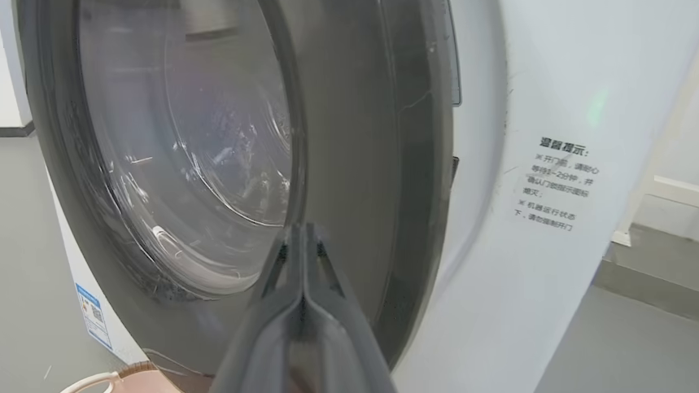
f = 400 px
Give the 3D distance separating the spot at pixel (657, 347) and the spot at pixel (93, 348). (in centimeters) 105.2 cm
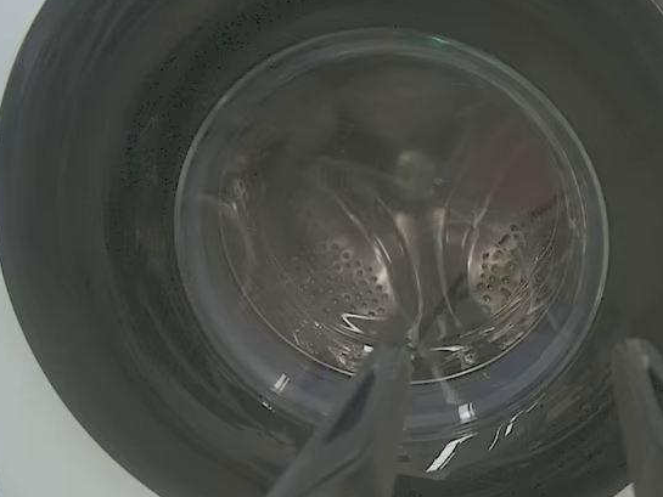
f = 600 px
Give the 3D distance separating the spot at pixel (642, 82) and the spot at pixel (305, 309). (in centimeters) 30.5 cm
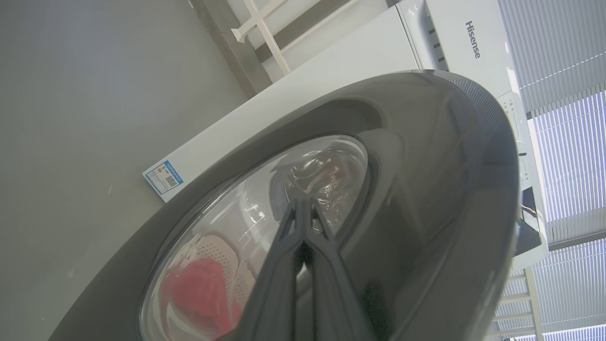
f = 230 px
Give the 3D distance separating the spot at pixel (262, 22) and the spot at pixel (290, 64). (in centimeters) 22.2 cm
